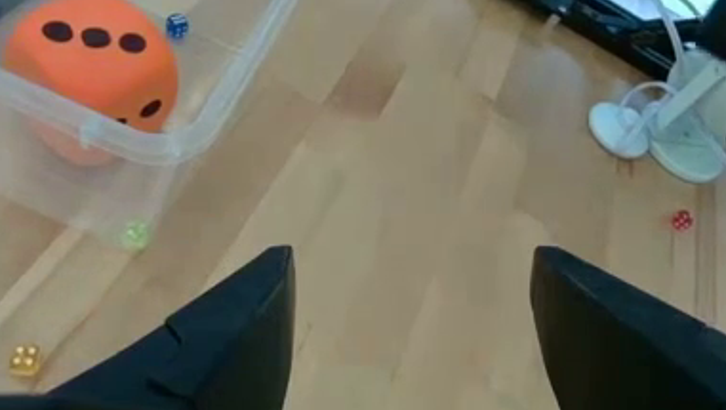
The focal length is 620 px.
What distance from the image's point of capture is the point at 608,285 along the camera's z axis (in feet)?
0.30

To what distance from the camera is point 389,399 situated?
1.404 feet

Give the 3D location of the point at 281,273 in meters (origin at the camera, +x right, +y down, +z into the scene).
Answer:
(-0.012, 0.010, 0.094)

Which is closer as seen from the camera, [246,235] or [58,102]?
[58,102]

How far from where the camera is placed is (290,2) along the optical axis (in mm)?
369

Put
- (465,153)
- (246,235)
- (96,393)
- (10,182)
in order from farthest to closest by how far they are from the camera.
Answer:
(465,153) → (246,235) → (10,182) → (96,393)

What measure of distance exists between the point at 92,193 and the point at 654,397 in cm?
33.7

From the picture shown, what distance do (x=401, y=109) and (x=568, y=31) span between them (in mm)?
329

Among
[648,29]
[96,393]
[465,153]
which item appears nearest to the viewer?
[96,393]

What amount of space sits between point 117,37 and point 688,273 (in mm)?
565

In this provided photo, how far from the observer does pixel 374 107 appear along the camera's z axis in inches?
22.46

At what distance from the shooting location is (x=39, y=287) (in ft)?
1.23

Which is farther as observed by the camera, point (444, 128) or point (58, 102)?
point (444, 128)

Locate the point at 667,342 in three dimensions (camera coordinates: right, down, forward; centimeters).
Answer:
(3.5, 1.6, 7.3)

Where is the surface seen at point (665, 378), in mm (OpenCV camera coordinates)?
(33, 19, 70)

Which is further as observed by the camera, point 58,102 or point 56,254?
point 56,254

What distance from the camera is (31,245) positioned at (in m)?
0.39

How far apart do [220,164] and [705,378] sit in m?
0.43

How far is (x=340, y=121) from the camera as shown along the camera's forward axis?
545 mm

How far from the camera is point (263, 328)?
8.3 cm

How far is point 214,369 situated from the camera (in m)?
0.07

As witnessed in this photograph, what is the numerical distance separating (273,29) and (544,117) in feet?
1.31

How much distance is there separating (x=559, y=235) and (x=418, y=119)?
0.556 feet
